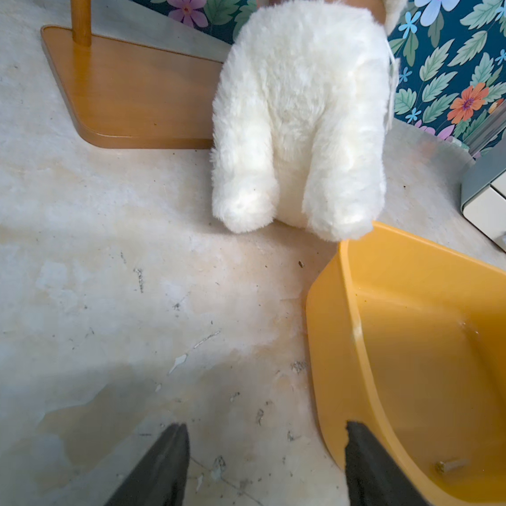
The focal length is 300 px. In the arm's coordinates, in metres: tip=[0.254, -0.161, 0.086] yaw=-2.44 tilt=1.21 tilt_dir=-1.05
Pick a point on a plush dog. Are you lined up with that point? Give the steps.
Plush dog: pixel (302, 104)
Where the gripper would land if lowered straight down: (207, 470)
Error right in the image: about 0.004 m
Error up in the image: about 0.159 m
Image right, in the arm's axes = (cos(yaw), sin(yaw)) = (cos(-2.44), sin(-2.44)) = (-0.764, -0.645)
Image up, in the arm's axes = (-sin(yaw), cos(yaw)) = (0.645, -0.764)
Move = error right * image right + error up * image up = 0.004 * (-0.764, -0.645) + 0.159 * (0.645, -0.764) = (0.099, -0.124) m
New position = tip + move = (0.254, -0.161) + (0.099, -0.124) = (0.353, -0.285) m
Length of the move = sqrt(0.099^2 + (-0.124)^2) = 0.159 m
Lined up (within 0.02 m)? 0.159 >= 0.02, so no
